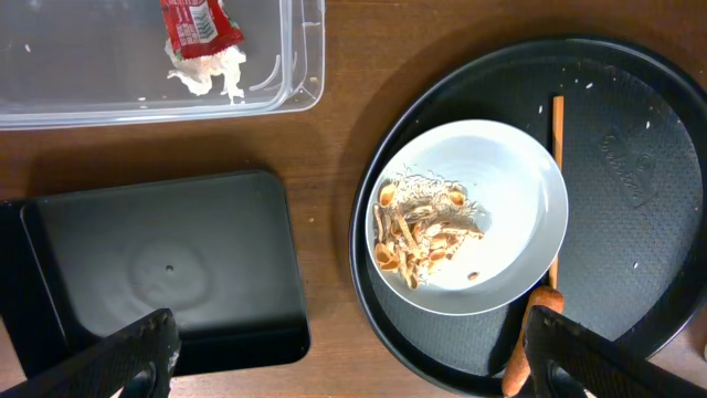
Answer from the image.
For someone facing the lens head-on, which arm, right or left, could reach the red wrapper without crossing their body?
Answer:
right
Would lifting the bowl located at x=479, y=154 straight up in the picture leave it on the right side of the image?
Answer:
yes
